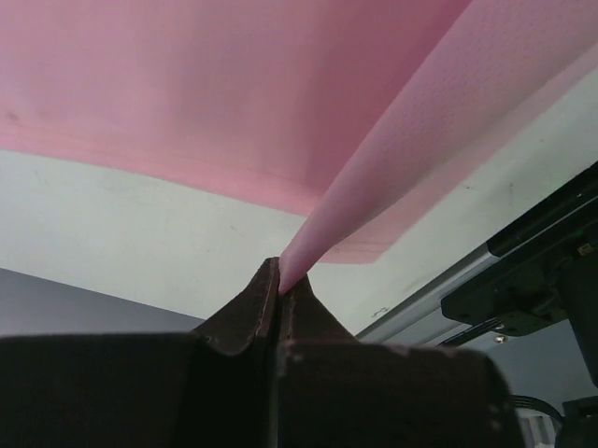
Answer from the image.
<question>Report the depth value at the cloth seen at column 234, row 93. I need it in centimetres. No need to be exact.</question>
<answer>14 centimetres</answer>
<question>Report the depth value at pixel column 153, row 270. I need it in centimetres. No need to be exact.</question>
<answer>26 centimetres</answer>
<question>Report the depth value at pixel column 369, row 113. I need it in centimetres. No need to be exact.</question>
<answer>14 centimetres</answer>
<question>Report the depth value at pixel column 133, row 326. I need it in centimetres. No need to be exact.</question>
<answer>34 centimetres</answer>
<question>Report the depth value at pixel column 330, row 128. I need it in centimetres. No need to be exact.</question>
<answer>15 centimetres</answer>
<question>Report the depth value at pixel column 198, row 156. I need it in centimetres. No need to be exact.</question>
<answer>17 centimetres</answer>
